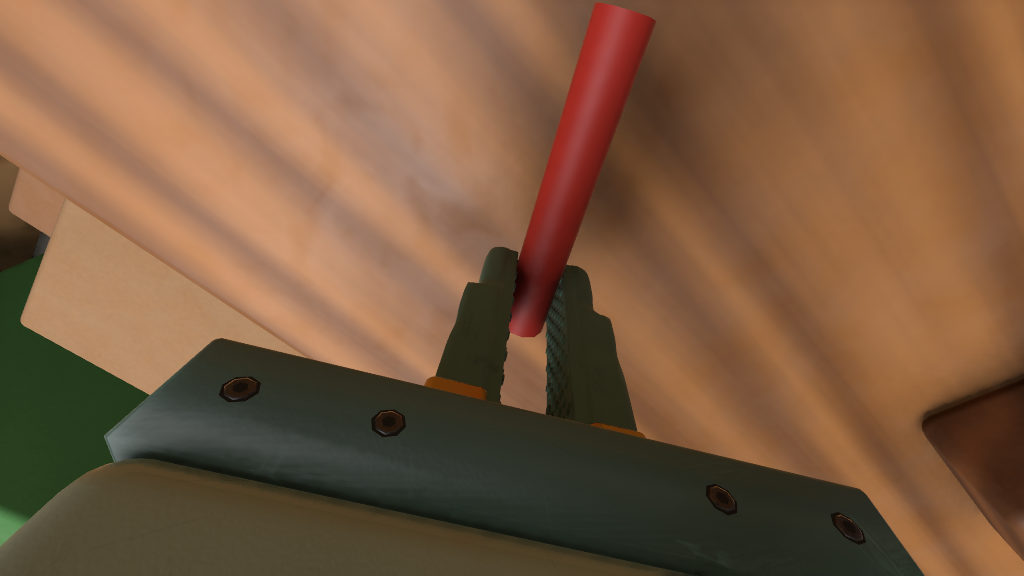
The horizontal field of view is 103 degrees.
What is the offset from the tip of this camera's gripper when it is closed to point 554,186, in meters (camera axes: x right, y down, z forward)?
(0.005, -0.026, -0.034)

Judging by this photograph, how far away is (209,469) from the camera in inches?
1.91

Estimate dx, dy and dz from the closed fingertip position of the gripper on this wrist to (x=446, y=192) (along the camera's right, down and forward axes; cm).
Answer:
(-3.6, -3.7, 2.1)

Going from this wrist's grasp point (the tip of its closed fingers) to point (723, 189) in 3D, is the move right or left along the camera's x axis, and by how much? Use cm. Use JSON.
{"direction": "right", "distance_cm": 7.7}

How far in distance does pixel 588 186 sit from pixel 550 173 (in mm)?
12

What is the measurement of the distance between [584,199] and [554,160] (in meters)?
0.014

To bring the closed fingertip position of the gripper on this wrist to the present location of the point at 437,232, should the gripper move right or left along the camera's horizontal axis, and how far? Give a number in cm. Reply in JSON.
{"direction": "left", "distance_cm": 4.1}

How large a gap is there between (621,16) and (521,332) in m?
0.096

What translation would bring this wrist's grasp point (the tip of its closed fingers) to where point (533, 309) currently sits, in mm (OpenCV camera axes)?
(0, 10, -12)

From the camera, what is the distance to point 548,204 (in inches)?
4.80

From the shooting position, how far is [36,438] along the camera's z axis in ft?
2.677

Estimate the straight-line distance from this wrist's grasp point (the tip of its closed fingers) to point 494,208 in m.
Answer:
0.041

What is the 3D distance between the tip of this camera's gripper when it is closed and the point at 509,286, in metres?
0.030

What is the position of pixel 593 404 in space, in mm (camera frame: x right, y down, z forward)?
(18, 25, 89)

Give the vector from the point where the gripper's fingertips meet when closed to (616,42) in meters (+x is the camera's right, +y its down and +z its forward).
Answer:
(0.017, -0.056, -0.054)

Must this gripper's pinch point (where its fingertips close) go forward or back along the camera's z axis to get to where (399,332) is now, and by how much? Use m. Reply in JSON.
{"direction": "forward", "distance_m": 0.063}

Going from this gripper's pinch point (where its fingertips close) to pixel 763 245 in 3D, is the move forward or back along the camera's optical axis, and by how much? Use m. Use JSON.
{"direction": "forward", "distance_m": 0.022}

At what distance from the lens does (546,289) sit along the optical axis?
13.7 centimetres

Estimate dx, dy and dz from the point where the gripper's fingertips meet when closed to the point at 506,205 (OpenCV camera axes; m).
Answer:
(-0.010, -0.032, 0.021)

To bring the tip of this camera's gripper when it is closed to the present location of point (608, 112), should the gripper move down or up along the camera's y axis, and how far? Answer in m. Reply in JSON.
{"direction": "up", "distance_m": 0.043}
